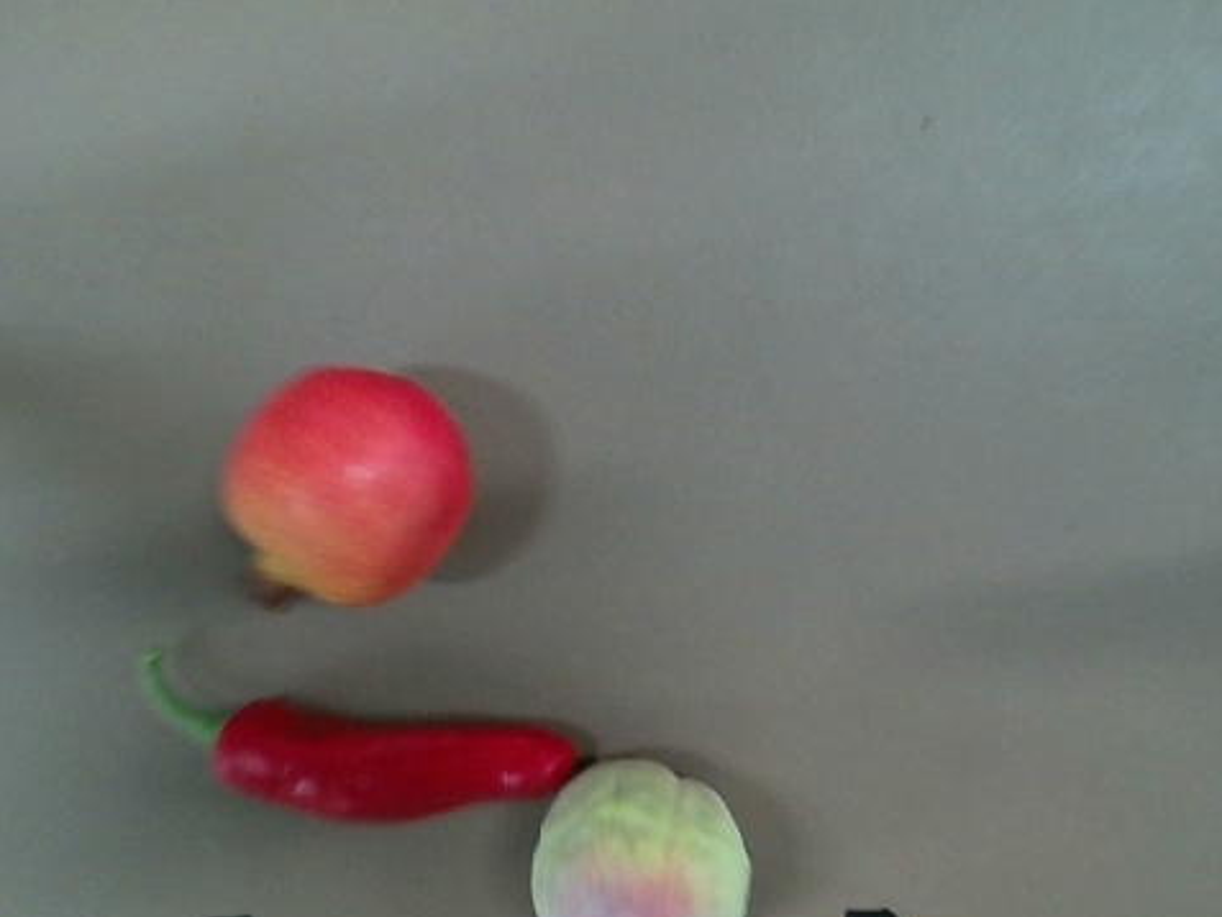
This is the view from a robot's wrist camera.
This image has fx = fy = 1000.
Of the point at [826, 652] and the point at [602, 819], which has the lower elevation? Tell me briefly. The point at [826, 652] is lower.
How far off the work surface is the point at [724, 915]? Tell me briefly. Its height is 50 mm.
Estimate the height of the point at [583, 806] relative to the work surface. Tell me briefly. Its height is 41 mm.
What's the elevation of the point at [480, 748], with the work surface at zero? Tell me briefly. Its height is 25 mm.
